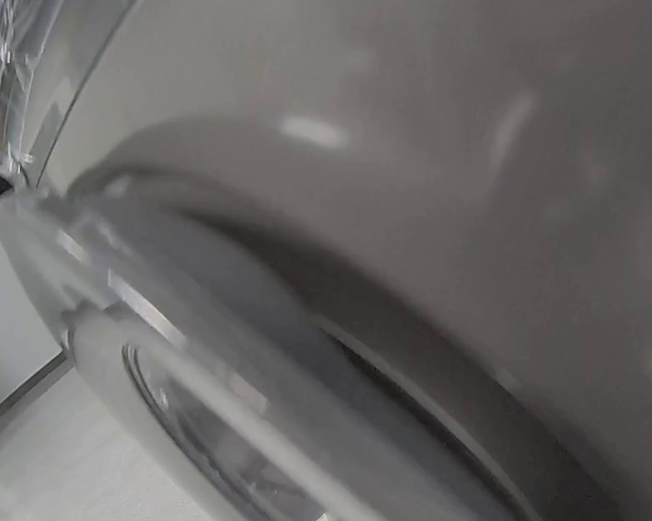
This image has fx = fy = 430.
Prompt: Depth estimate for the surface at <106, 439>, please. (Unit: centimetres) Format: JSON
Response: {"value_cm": 164.9}

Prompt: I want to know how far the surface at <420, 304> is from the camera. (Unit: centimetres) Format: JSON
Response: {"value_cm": 8.9}

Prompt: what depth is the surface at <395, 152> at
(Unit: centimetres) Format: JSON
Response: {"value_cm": 7.4}

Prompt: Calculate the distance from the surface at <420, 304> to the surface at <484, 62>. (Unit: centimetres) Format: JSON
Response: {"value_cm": 4.9}

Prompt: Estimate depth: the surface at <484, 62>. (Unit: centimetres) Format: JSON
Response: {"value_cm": 5.7}

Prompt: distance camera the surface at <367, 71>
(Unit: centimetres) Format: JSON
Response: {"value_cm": 7.0}

